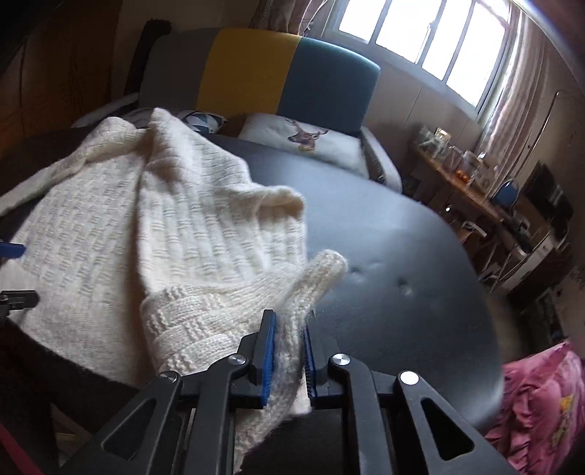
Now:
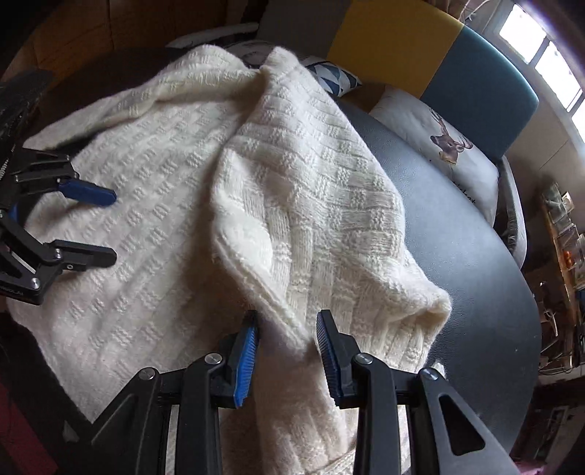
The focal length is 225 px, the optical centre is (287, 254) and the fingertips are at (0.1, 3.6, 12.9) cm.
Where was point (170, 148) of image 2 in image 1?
[106, 183]
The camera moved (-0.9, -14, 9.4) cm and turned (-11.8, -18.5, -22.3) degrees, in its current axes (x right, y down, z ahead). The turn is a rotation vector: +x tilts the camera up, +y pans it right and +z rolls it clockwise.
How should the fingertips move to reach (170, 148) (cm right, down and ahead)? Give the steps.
In image 1: (106, 183)
Lens distortion: too large to triangulate
Estimated depth ≈ 17.7 cm
Right of the camera ≈ -11.2 cm
Down from the camera ≈ -10.2 cm
From the fingertips = (right, down, depth) − fingertips = (-11.2, -10.2, 17.7) − (0.1, 3.6, 12.9) = (-11.3, -13.8, 4.8) cm
Between the fingers? no
